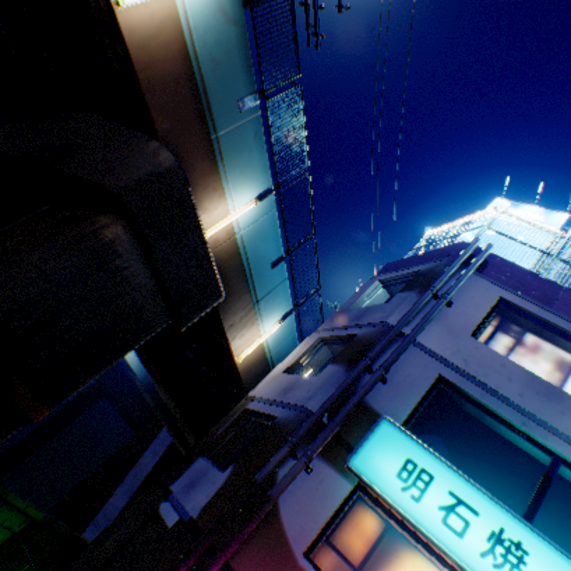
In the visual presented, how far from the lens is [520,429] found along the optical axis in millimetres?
9372

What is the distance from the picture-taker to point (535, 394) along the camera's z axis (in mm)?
9681

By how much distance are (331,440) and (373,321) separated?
11.6ft

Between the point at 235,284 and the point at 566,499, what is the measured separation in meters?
8.93

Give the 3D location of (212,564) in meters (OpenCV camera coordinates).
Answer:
(-1.18, 4.68, 8.20)

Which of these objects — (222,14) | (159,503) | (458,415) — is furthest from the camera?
(159,503)

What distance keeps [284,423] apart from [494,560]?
4598 mm

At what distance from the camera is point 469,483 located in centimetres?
866

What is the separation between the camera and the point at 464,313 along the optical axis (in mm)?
11306

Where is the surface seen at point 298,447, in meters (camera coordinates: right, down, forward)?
(0.30, 3.32, 9.67)

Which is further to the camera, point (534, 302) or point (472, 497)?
point (534, 302)

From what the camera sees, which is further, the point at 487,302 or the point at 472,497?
the point at 487,302

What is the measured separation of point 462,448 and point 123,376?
3576 cm

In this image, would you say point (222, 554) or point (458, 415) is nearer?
point (222, 554)

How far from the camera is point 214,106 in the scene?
9102 millimetres

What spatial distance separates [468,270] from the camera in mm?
11746

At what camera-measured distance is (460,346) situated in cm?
1069

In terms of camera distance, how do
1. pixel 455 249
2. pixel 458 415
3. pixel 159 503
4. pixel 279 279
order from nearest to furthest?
pixel 458 415
pixel 159 503
pixel 455 249
pixel 279 279

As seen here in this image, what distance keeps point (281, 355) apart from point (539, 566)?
9.97 metres

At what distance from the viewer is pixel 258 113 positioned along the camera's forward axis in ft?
32.9

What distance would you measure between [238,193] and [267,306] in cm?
446

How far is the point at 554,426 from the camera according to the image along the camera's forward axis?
9.19 metres

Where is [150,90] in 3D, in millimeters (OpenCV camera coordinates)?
(-2444, -3575, 8023)
